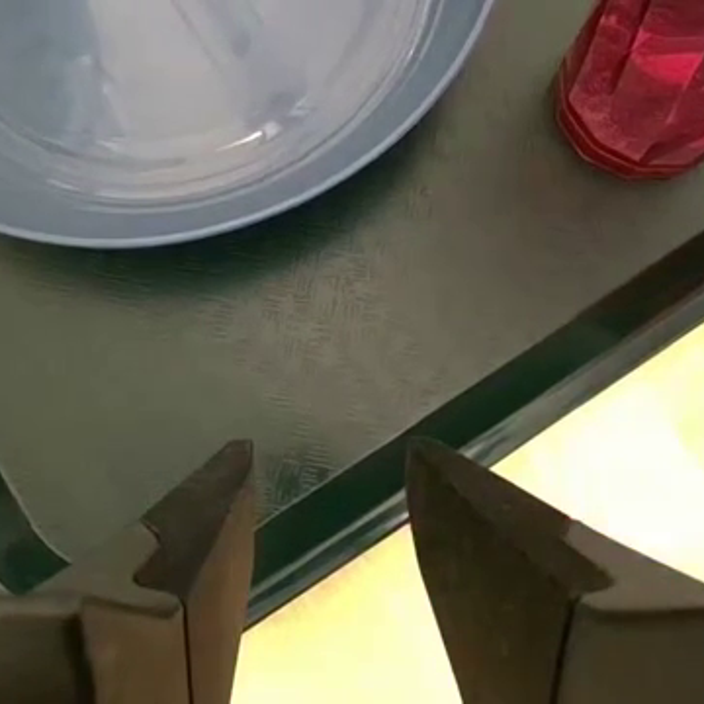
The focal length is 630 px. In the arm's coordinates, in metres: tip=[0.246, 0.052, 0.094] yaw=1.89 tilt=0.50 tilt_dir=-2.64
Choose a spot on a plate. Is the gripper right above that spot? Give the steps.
Plate: at (96, 124)
Where the gripper would land: (330, 452)
Error right in the image ≈ -0.078 m
Error up in the image ≈ 0.110 m
Image right, in the arm's axes = (cos(yaw), sin(yaw)) = (cos(1.89), sin(1.89)) = (-0.314, 0.949)
Image up, in the arm's axes = (-sin(yaw), cos(yaw)) = (-0.949, -0.314)
Move = error right × image right + error up × image up = -0.078 × (-0.314, 0.949) + 0.110 × (-0.949, -0.314) = (-0.080, -0.109) m
New position = tip + move = (0.246, 0.052) + (-0.080, -0.109) = (0.166, -0.057) m
Length of the move = √((-0.080)² + (-0.109)²) = 0.135 m
Lined up (within 0.02 m)? 0.135 ≥ 0.02, so no
